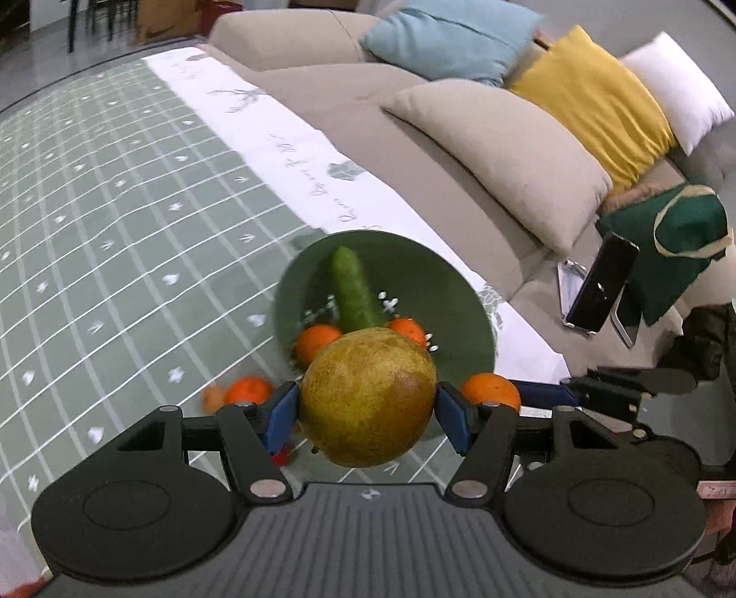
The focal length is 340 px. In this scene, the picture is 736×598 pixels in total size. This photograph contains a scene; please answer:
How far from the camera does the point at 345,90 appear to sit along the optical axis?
62.6 cm

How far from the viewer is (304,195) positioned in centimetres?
43.2

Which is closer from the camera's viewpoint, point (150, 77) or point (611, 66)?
point (150, 77)

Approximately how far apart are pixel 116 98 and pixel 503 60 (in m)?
0.940

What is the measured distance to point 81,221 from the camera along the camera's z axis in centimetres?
30.4

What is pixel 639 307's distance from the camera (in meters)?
0.553

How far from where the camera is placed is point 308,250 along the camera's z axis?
0.945 ft

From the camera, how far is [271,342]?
317mm

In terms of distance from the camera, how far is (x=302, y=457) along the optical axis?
272 millimetres

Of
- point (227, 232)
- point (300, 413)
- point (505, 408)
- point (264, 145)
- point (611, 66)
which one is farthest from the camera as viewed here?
point (611, 66)

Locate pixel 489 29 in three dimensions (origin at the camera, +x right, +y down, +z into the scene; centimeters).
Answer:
(34.1, -79.3, 69.5)

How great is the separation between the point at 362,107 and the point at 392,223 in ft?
1.055

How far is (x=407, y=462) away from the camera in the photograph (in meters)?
0.297

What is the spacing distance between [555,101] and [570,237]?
1.602 feet

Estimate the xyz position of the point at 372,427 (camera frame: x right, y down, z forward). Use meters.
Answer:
(0.001, 0.046, 0.126)

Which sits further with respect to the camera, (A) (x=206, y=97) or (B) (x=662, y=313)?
(B) (x=662, y=313)

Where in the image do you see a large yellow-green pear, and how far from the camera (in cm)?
[366,398], 12.7 cm

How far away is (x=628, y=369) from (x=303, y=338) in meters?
0.262
